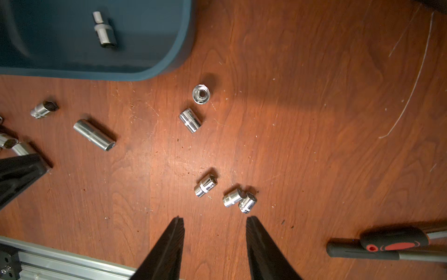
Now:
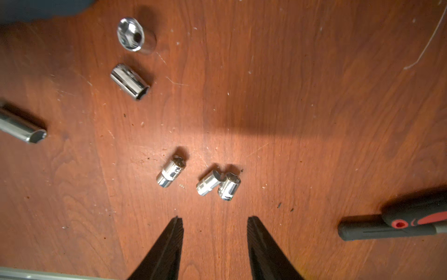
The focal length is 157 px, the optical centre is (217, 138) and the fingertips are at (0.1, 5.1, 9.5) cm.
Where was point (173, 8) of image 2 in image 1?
[227, 77]
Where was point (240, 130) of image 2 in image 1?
[261, 162]
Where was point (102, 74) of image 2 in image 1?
[168, 110]
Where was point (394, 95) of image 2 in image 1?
[372, 154]
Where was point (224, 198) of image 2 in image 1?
[243, 211]
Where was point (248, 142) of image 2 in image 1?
[265, 172]
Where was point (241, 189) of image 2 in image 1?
[256, 205]
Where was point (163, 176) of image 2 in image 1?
[200, 189]
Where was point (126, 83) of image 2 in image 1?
[189, 122]
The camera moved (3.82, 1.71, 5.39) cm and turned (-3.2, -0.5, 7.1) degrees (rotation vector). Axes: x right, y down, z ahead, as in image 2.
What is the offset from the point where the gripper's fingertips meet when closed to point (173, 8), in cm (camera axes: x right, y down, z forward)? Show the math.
Same point in image 1: (227, 77)
Lens distortion: small
Corrected for the turn = (227, 77) rotated by (3.2, 0.5, -7.1) degrees = (220, 66)
Parallax in y = 66 - 8 = 58 px
Pixels from centre = 66 - 138 = -72 px
Depth = (focal length · move down - pixels from centre · move ahead) / parallax = (157 · 1.71 - (-72) · 5.39) / 58 = (268.47 - (-388.08)) / 58 = 656.55 / 58 = 11.3 cm
Right of the camera ≈ -3.2 cm
Down from the camera ≈ -8.7 cm
Offset = (right, down, depth) - fingertips = (-3.2, -8.7, 11.3) - (0.1, 5.1, 9.5) = (-3.3, -13.8, 1.8) cm
Between the fingers? no
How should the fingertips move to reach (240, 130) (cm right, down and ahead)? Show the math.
Same point in image 1: (261, 162)
Lens distortion: small
Corrected for the turn = (261, 162) rotated by (3.2, 0.5, -7.1) degrees = (264, 147)
Parallax in x = 264 - 240 = 24 px
Pixels from centre = 264 - 217 = 47 px
Depth = (focal length · move right - pixels from centre · move ahead) / parallax = (157 · 3.82 - 47 · 5.39) / 24 = (599.74 - 253.33) / 24 = 346.41 / 24 = 14.4 cm
Right of the camera = (x - centre x) · depth / focal length = (240 - 217) · 14.4 / 157 = 2.1 cm
Down from the camera = (y - centre y) · depth / focal length = (130 - 138) · 14.4 / 157 = -0.7 cm
Offset = (right, down, depth) - fingertips = (2.1, -0.7, 14.4) - (0.1, 5.1, 9.5) = (2.0, -5.8, 4.9) cm
Between the fingers? no
